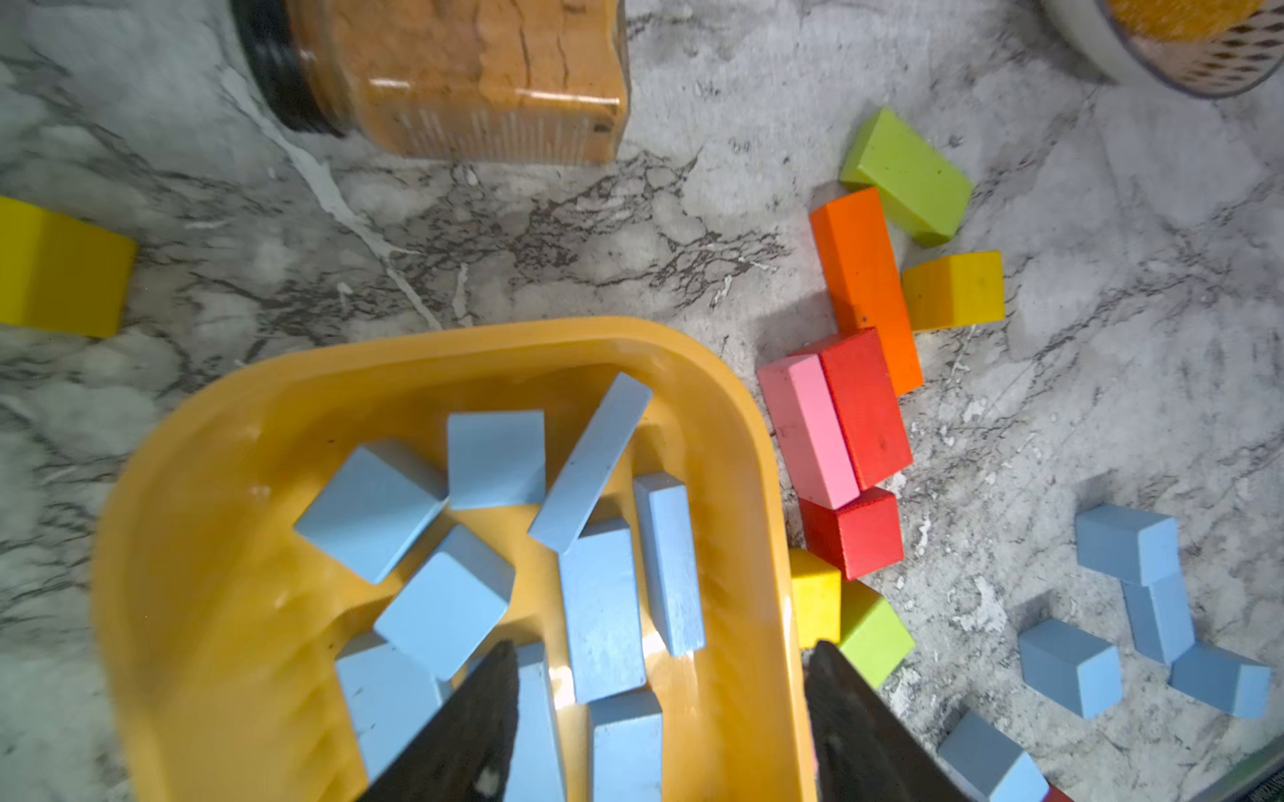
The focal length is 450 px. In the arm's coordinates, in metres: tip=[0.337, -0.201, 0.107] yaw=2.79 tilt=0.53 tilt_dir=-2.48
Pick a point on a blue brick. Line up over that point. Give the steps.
Blue brick: at (599, 577)
Spot straight below the gripper: (597, 548)
Offset right in the image ≈ 0.001 m
Offset up in the image ≈ -0.011 m
Image right, in the arm's axes = (cos(yaw), sin(yaw)) = (cos(2.79), sin(2.79)) = (-0.939, 0.344)
Image up, in the arm's axes = (-sin(yaw), cos(yaw)) = (-0.344, -0.939)
Move = offset right × image right + offset up × image up = 0.001 × (-0.939, 0.344) + (-0.011) × (-0.344, -0.939) = (0.003, 0.011) m
Goal = tip + move = (0.337, -0.201) + (0.003, 0.011) = (0.340, -0.190) m
Distance to move = √(0.003² + 0.011²) = 0.011 m
Lined up before moving (within 0.02 m)? 0.011 < 0.02, so yes
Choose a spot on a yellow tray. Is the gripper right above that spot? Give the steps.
Yellow tray: at (229, 611)
Spot straight below the gripper: (597, 548)
Offset right in the image ≈ -0.103 m
Offset up in the image ≈ -0.001 m
Image right, in the arm's axes = (cos(yaw), sin(yaw)) = (cos(2.79), sin(2.79)) = (-0.939, 0.344)
Image up, in the arm's axes = (-sin(yaw), cos(yaw)) = (-0.344, -0.939)
Move = offset right × image right + offset up × image up = -0.103 × (-0.939, 0.344) + (-0.001) × (-0.344, -0.939) = (0.097, -0.034) m
Goal = tip + move = (0.337, -0.201) + (0.097, -0.034) = (0.434, -0.235) m
Distance to move = √(0.097² + (-0.034)²) = 0.103 m
Lined up (within 0.02 m)? 0.103 ≥ 0.02, so no
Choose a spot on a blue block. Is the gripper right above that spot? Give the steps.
Blue block: at (381, 499)
Spot straight below the gripper: (597, 548)
Offset right in the image ≈ -0.067 m
Offset up in the image ≈ 0.024 m
Image right, in the arm's axes = (cos(yaw), sin(yaw)) = (cos(2.79), sin(2.79)) = (-0.939, 0.344)
Image up, in the arm's axes = (-sin(yaw), cos(yaw)) = (-0.344, -0.939)
Move = offset right × image right + offset up × image up = -0.067 × (-0.939, 0.344) + 0.024 × (-0.344, -0.939) = (0.055, -0.046) m
Goal = tip + move = (0.337, -0.201) + (0.055, -0.046) = (0.392, -0.247) m
Distance to move = √(0.055² + (-0.046)²) = 0.072 m
Lined up (within 0.02 m)? 0.072 ≥ 0.02, so no
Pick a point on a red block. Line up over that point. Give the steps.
Red block: at (853, 536)
Spot straight below the gripper: (597, 548)
Offset right in the image ≈ 0.103 m
Offset up in the image ≈ -0.002 m
Image right, in the arm's axes = (cos(yaw), sin(yaw)) = (cos(2.79), sin(2.79)) = (-0.939, 0.344)
Image up, in the arm's axes = (-sin(yaw), cos(yaw)) = (-0.344, -0.939)
Move = offset right × image right + offset up × image up = 0.103 × (-0.939, 0.344) + (-0.002) × (-0.344, -0.939) = (-0.096, 0.037) m
Goal = tip + move = (0.337, -0.201) + (-0.096, 0.037) = (0.241, -0.164) m
Distance to move = √((-0.096)² + 0.037²) = 0.103 m
Lined up before moving (within 0.02 m)? 0.103 ≥ 0.02, so no
